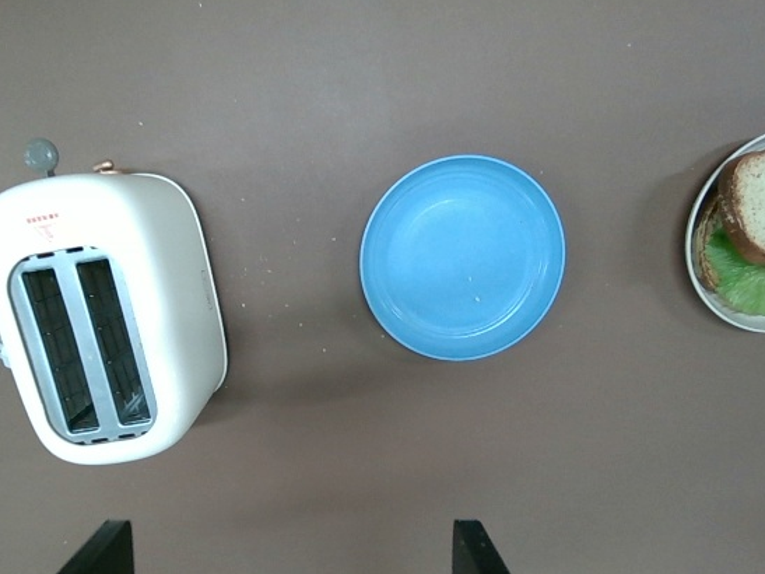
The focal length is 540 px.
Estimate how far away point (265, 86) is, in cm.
50.8
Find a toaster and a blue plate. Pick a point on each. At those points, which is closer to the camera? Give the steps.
Toaster: pixel (95, 268), depth ≈ 41.9 cm
Blue plate: pixel (462, 242), depth ≈ 53.8 cm
Depths: 41.9 < 53.8
Answer: toaster
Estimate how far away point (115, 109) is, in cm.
51.4
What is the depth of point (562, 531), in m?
0.620
